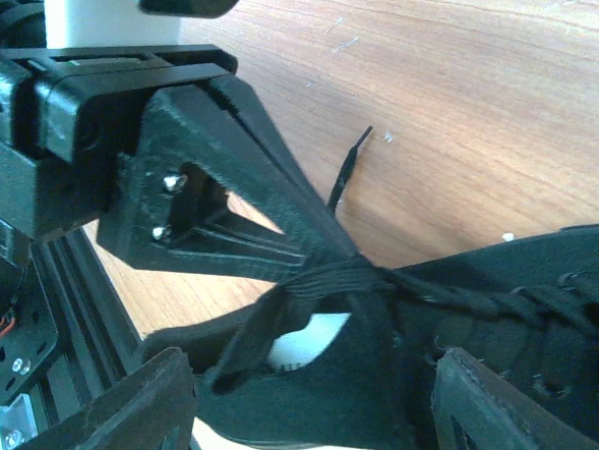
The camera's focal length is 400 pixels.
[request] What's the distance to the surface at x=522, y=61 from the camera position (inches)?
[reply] 8.9 inches
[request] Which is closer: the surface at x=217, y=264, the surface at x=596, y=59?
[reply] the surface at x=217, y=264
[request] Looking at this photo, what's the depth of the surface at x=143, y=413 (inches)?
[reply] 2.7 inches
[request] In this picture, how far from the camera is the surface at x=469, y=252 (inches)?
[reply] 6.6 inches
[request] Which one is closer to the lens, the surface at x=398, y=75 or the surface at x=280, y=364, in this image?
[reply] the surface at x=280, y=364
